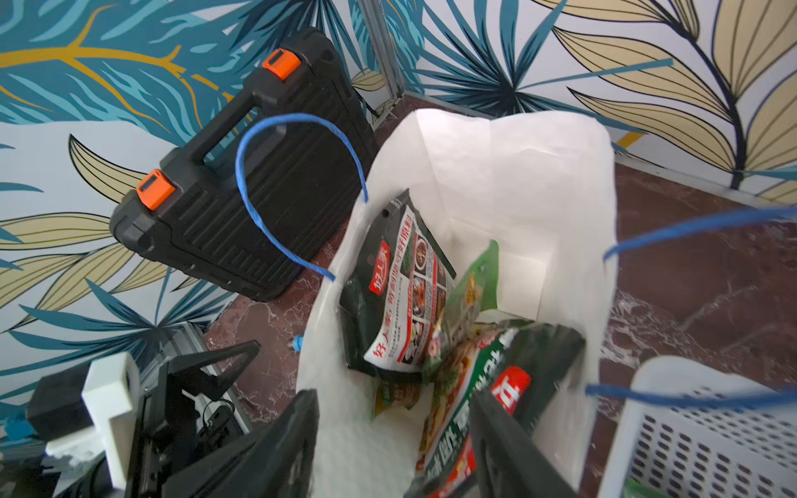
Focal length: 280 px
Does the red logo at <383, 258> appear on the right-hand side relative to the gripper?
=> Nope.
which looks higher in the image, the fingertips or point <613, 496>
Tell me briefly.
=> In the image, the fingertips appear higher than point <613, 496>.
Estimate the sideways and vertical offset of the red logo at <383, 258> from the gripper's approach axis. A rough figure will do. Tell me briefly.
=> Shift 1 centimeter left and 5 centimeters down.
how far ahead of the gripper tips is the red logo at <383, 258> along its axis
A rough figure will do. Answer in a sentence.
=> Only counting the approach direction, the red logo at <383, 258> is forward of the fingertip plane by 18 centimeters.
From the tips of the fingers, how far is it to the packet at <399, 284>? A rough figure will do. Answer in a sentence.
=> The gap between the jaw tips and the packet at <399, 284> is about 21 centimeters.
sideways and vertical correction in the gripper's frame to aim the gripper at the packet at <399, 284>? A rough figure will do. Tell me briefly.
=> The gripper should go 1 centimeter right and 9 centimeters down.
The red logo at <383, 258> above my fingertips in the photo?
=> Yep.
